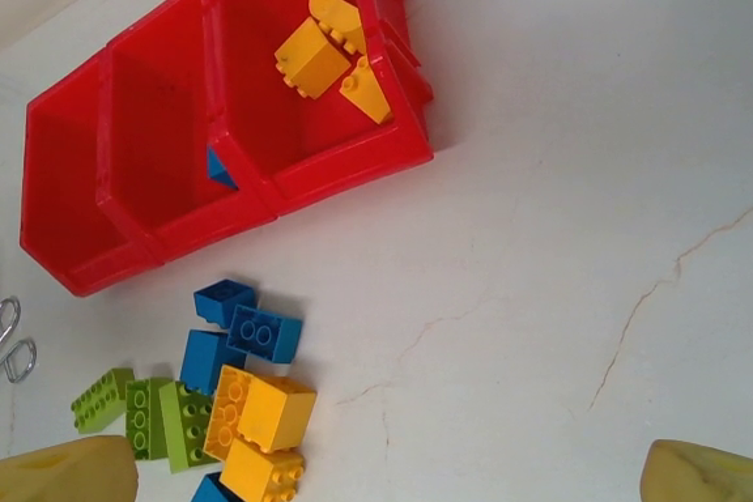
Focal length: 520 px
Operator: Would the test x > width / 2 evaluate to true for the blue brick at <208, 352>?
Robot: no
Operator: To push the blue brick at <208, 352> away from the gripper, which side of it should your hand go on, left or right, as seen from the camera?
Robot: right
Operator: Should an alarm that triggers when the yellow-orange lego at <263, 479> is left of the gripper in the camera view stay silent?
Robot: no
